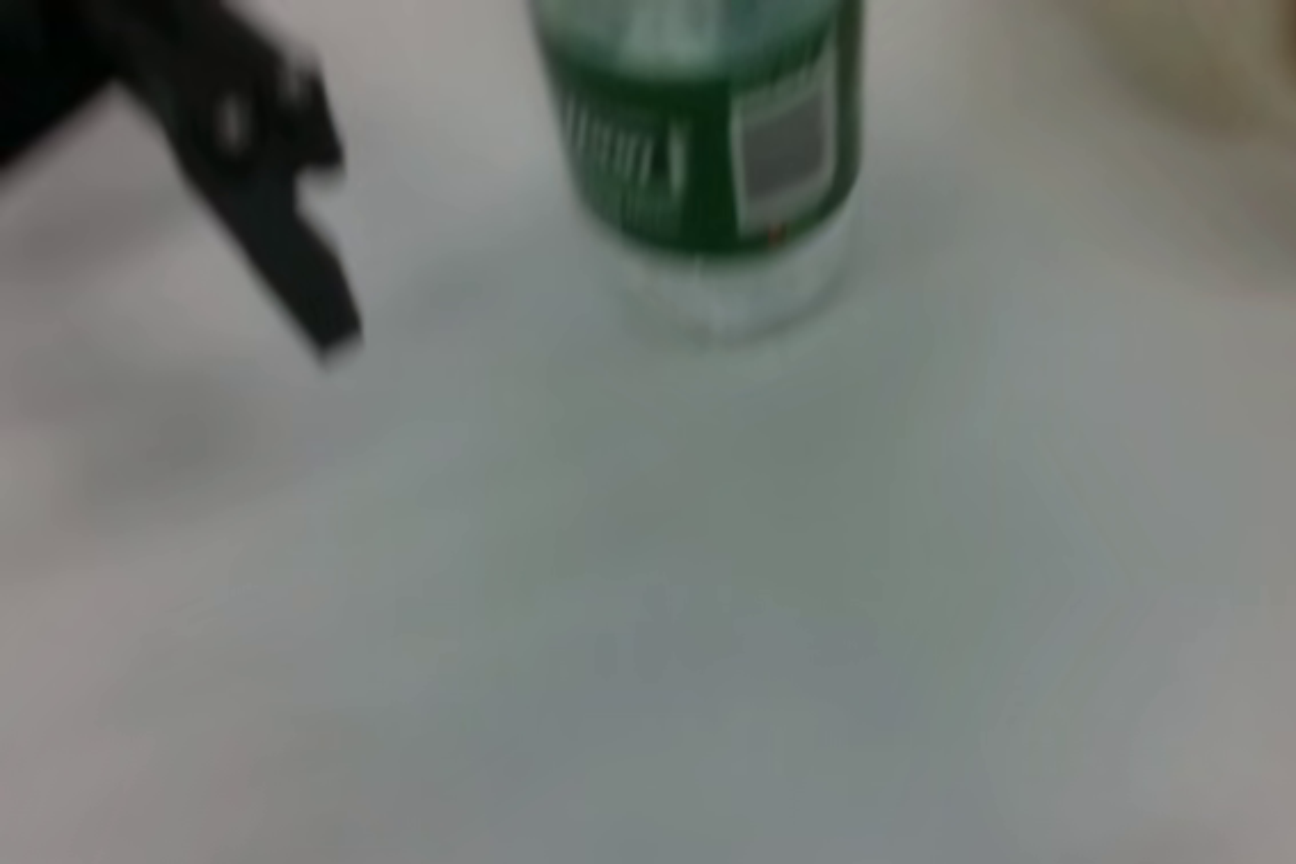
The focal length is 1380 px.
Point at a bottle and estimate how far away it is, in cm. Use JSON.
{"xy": [709, 113], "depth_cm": 23.1}
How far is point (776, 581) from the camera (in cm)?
26.2
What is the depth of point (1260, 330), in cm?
28.2
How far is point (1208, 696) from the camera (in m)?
0.248
